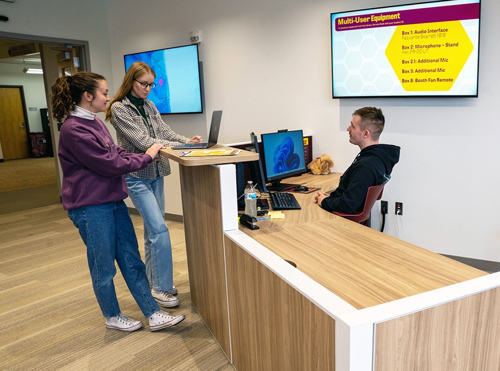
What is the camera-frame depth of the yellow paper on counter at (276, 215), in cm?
239.1
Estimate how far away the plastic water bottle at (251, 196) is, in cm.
233.2
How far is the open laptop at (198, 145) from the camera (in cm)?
243.8
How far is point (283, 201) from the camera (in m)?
2.637
